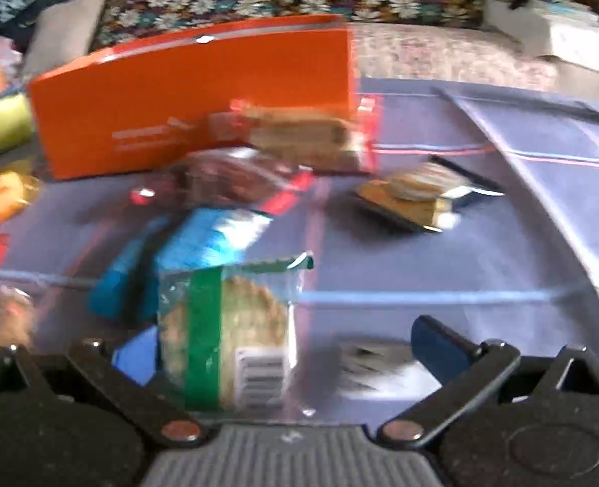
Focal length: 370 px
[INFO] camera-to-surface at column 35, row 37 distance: 1.212 m.
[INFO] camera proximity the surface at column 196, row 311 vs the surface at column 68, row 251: The surface at column 196, row 311.
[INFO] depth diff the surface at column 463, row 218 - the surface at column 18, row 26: -0.939 m.
